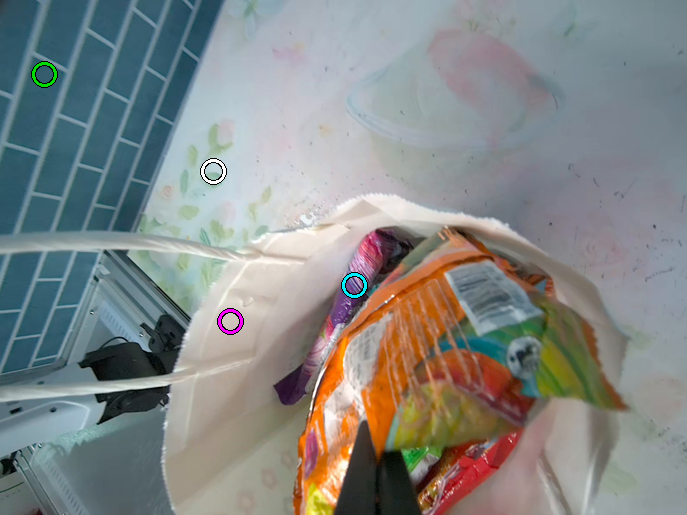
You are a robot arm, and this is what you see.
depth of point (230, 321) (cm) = 17.9
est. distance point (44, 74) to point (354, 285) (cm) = 56.3
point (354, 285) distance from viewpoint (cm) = 21.9
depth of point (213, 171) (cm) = 53.5
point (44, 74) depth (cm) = 47.0
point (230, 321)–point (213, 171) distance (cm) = 42.7
